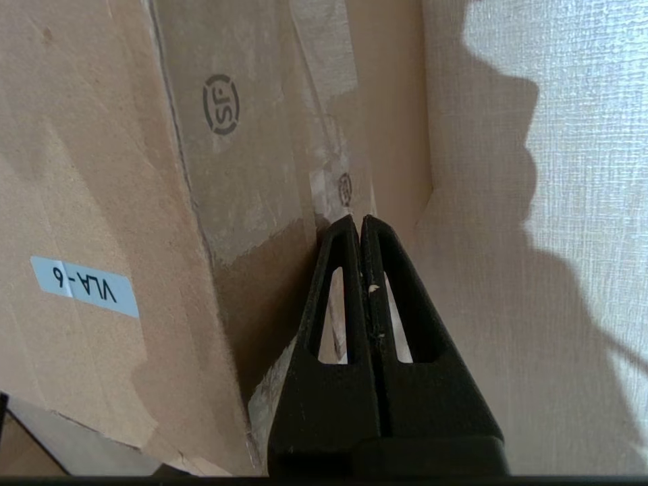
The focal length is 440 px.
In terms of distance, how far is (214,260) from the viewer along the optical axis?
3.36 inches

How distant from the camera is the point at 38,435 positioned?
923 mm

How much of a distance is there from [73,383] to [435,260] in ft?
0.656

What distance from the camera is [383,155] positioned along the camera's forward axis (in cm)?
16.9

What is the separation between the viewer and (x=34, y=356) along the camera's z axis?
13.8cm

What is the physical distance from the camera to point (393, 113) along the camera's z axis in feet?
0.576

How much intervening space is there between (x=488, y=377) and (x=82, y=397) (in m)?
0.257

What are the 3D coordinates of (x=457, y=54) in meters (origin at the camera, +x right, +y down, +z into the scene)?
(0.061, -0.086, 0.197)

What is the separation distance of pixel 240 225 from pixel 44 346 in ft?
0.286

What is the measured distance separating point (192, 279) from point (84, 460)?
0.990m

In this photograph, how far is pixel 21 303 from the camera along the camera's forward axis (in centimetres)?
12.7

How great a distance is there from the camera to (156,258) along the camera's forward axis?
0.089 meters

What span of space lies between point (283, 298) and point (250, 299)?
0.012 m

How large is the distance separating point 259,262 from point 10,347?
107mm

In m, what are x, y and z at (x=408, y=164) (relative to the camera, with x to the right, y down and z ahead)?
(0.038, -0.036, 0.198)

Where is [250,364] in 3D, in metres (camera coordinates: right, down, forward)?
(-0.017, 0.028, 0.099)

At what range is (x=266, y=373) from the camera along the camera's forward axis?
104 mm

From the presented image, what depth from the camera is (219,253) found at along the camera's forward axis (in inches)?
3.40
